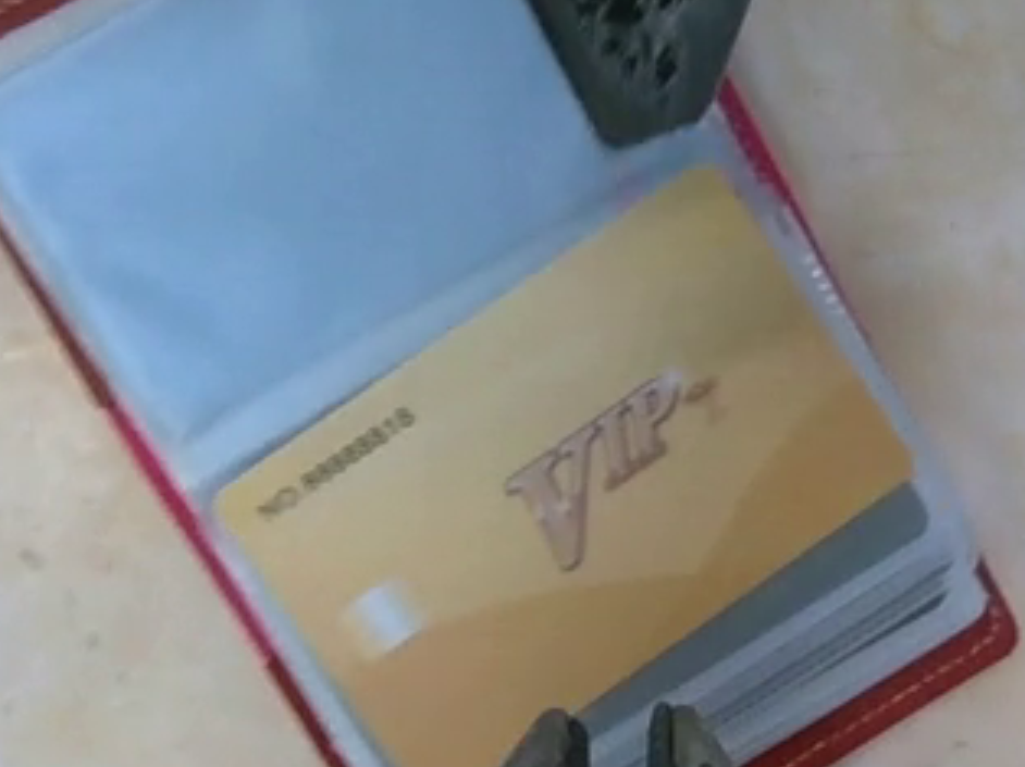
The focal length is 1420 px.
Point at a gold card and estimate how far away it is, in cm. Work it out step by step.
Location: (631, 438)
Edges: (318, 658), (816, 310)
Apparent span = sqrt((816 - 318)^2 + (658 - 310)^2) = 608 px
Actual span: about 8.6 cm
Depth = focal length * actual span / apparent span = 1420 * 8.6 / 608 = 20.1 cm
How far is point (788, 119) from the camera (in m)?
0.215
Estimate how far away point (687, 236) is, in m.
0.200
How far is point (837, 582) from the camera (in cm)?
20.5
